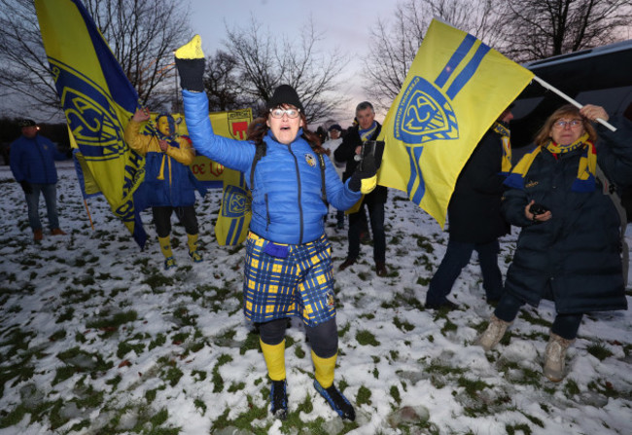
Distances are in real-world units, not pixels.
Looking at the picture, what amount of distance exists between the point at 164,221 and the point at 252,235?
334 centimetres

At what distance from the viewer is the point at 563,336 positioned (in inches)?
97.6

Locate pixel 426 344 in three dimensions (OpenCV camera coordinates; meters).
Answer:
(1.16, 1.33, 3.02)

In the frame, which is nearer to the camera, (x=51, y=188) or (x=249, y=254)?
(x=249, y=254)

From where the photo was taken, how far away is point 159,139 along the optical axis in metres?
4.34

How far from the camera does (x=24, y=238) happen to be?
6434 mm

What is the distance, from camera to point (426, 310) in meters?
3.59

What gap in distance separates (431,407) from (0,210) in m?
12.3

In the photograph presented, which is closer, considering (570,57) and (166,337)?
(166,337)

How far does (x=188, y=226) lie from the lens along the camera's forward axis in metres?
5.01

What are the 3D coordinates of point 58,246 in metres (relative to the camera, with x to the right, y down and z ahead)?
(-5.36, 0.61, 5.98)

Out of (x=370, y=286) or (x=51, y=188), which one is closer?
(x=370, y=286)

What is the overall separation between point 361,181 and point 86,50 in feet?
12.6

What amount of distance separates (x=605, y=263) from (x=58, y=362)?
508 centimetres

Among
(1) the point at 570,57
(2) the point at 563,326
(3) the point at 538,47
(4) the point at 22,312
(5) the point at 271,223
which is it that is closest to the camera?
(5) the point at 271,223

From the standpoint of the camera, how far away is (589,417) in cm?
218

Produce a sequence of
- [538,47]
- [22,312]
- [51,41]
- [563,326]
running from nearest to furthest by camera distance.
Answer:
[563,326]
[51,41]
[22,312]
[538,47]

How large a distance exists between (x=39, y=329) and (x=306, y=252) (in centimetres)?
378

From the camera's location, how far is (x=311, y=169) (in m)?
2.01

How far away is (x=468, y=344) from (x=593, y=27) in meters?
17.2

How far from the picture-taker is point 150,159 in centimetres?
437

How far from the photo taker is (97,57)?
3.52m

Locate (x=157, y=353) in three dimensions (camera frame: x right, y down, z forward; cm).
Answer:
(-168, 143, 302)
